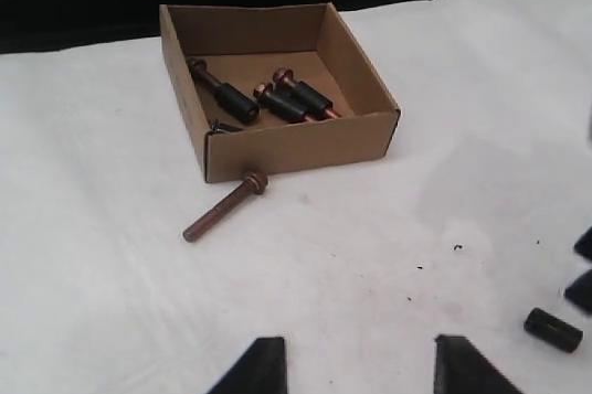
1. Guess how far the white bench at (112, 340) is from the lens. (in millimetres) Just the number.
307
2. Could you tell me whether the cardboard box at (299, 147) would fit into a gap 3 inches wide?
no
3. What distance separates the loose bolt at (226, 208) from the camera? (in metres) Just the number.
0.374
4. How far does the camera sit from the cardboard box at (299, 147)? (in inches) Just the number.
15.6
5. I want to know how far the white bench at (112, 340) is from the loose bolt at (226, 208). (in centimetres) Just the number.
11.3
